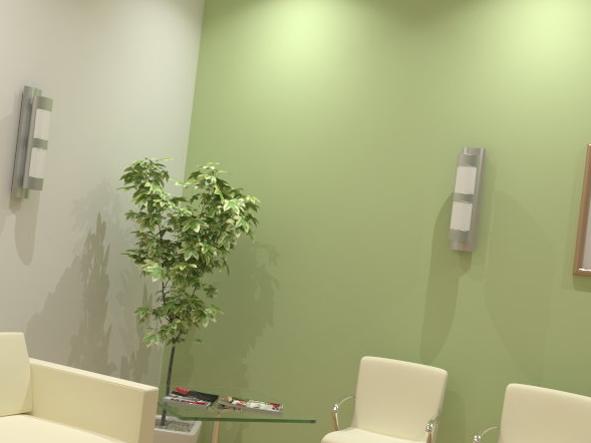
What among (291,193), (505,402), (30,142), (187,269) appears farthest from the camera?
(291,193)

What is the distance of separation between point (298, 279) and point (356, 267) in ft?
1.28

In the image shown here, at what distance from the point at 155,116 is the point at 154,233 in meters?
0.93

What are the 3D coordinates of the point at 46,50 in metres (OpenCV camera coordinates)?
(-1.33, -0.91, 4.66)

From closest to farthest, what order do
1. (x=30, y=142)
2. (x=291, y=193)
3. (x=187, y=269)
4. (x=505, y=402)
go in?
(x=30, y=142) → (x=505, y=402) → (x=187, y=269) → (x=291, y=193)

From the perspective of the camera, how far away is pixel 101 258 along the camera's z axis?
5.25 m

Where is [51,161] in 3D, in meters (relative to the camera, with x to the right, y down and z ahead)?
(-1.33, -0.33, 4.77)

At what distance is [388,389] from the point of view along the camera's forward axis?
5047 millimetres

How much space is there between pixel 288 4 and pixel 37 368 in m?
2.84

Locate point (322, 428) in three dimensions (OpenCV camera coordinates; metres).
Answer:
(0.16, 1.25, 5.41)

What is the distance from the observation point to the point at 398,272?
528 centimetres

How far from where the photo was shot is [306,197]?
5.56 meters

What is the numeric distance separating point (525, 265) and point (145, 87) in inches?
97.5

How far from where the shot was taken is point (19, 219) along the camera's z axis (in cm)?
459

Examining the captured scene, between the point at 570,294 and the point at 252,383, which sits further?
the point at 252,383

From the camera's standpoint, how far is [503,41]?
5112 millimetres

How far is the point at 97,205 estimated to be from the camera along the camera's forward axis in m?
5.17

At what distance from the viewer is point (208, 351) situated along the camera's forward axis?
5.79 meters

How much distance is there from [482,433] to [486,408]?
1.67 ft

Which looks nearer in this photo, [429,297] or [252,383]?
[429,297]

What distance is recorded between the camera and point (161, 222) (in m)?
5.07

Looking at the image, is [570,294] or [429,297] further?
[429,297]

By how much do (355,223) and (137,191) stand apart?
1.32 metres
